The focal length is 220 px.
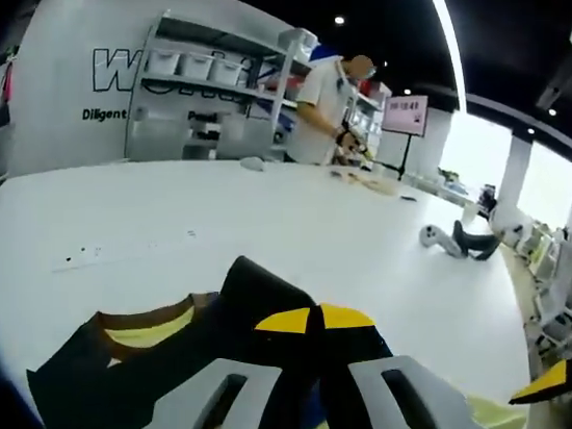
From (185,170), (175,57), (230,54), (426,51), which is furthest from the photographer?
(426,51)

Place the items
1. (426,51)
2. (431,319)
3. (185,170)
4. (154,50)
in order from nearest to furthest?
(431,319), (185,170), (154,50), (426,51)

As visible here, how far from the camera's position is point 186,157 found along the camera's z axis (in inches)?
67.11

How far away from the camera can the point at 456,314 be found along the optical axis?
24.8 centimetres

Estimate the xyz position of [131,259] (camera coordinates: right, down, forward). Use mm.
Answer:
(-219, 64, 251)

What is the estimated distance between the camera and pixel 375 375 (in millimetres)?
47

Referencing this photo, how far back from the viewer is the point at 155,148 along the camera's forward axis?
1.439 meters

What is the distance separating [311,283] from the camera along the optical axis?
30.0cm

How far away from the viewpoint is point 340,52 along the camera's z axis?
3.328 m

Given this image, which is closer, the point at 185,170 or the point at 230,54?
the point at 185,170

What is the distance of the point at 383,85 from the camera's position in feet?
13.591

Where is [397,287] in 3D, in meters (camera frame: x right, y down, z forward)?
(0.178, 0.121, 0.312)

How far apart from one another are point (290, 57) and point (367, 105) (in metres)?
2.314

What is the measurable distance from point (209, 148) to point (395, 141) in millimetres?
3962

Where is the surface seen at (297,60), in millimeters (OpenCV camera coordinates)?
(98, -1797, 2145)

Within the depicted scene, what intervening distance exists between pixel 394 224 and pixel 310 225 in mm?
292

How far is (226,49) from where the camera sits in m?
2.051

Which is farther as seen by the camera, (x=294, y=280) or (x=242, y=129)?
(x=242, y=129)

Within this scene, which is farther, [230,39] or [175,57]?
[230,39]

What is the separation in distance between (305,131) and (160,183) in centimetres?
95.5

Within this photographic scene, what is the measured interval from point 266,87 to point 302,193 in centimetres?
220.7

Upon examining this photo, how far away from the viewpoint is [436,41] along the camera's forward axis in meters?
2.069

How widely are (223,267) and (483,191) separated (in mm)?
5713
